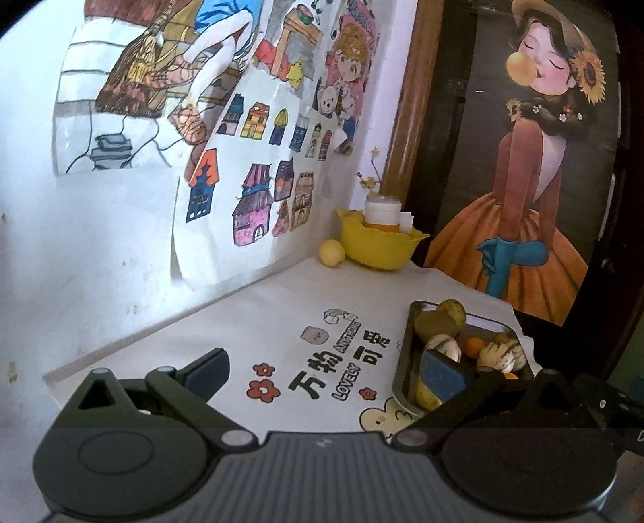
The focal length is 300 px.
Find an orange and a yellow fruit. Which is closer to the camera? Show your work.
Orange: pixel (475, 345), depth: about 37.6 cm
Yellow fruit: pixel (332, 253), depth: about 59.8 cm
Comparison: 37.6 < 59.8
Closer to the camera: orange
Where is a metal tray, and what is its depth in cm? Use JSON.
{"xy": [481, 327], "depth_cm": 47.7}
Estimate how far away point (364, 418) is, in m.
0.25
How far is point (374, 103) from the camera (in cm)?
69.4
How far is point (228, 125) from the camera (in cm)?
28.0
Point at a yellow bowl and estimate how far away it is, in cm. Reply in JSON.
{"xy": [372, 248], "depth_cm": 61.6}
